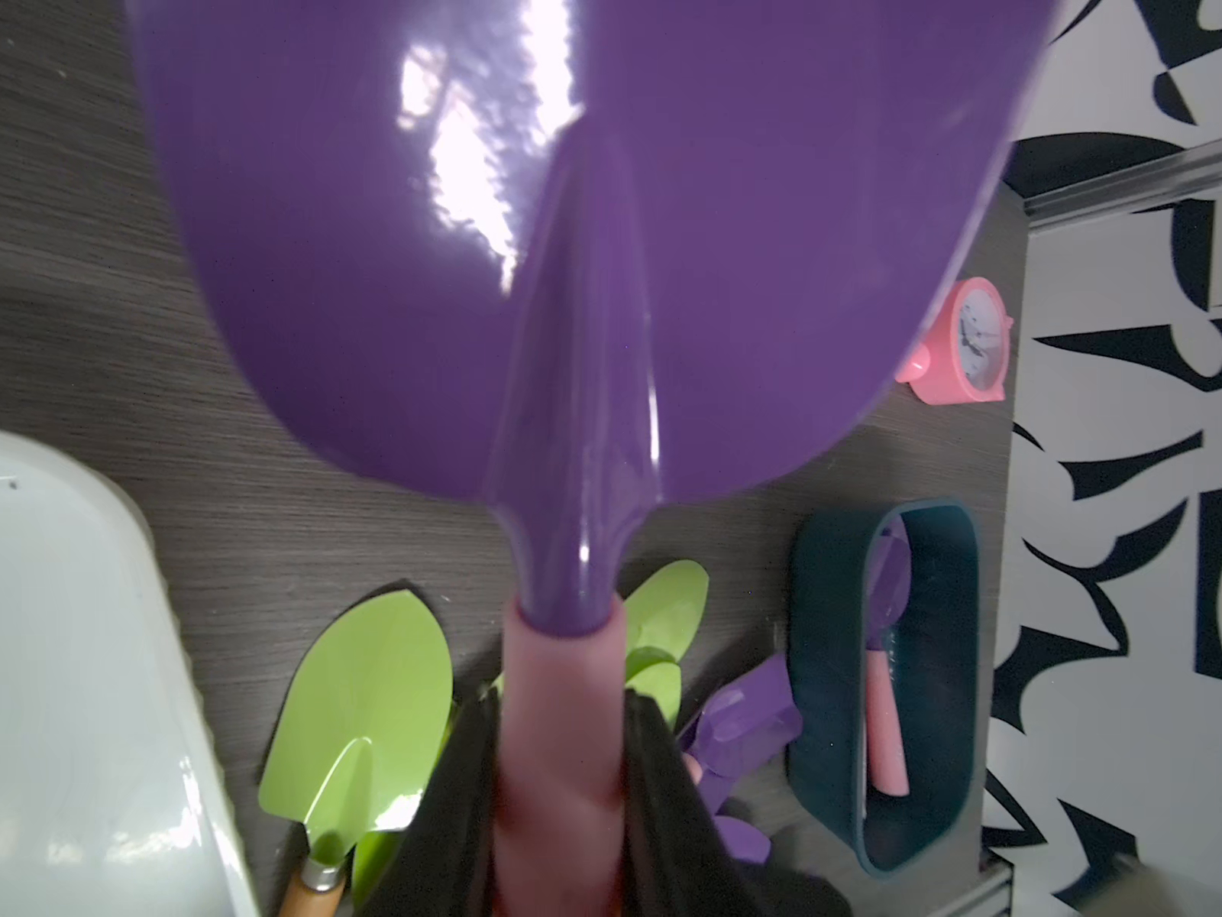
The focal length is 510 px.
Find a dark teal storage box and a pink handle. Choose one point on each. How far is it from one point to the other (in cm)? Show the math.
Dark teal storage box: at (934, 647), depth ≈ 42.8 cm
Pink handle: at (883, 724), depth ≈ 40.6 cm
Gap in the image plane ≈ 7.5 cm
Depth gap = 42.8 - 40.6 = 2.2 cm
Distance = sqrt(gap in the image plane^2 + depth gap^2) = sqrt(7.5^2 + 2.2^2) = 7.8 cm
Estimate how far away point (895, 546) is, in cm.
41.5
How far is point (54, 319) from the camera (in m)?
0.19
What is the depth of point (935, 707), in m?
0.43
